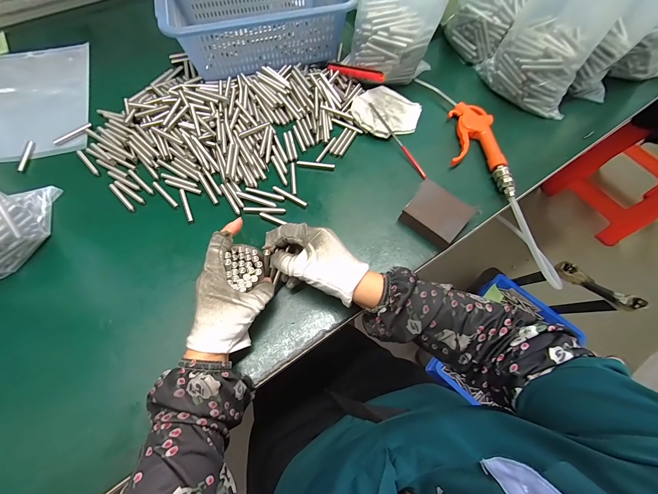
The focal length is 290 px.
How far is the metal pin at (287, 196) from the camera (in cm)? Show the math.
Endpoints: (272, 187), (307, 206)
True span ≈ 5.6 cm
Span in the image = √((307 - 272)² + (206 - 187)²) = 40 px
Distance from the camera = focal length · true span / span in the image = 290 · 5.6 / 40 = 40.6 cm
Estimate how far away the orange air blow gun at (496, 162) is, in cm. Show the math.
Endpoints: (477, 106), (506, 198)
True span ≈ 15.1 cm
Span in the image = √((506 - 477)² + (198 - 106)²) = 96 px
Distance from the camera = focal length · true span / span in the image = 290 · 15.1 / 96 = 45.6 cm
